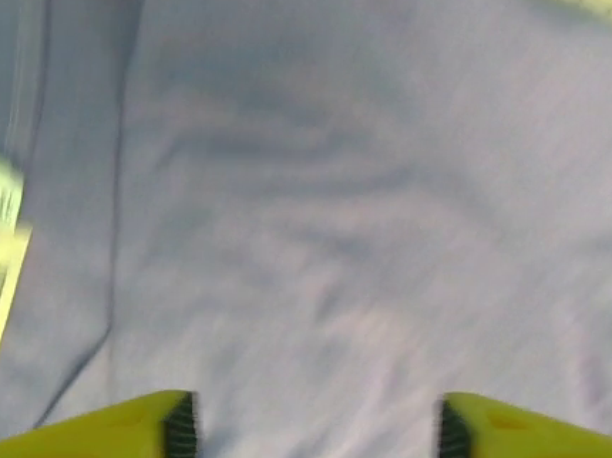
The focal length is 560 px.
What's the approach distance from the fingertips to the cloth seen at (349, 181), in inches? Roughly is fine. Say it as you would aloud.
four inches
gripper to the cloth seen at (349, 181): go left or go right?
right
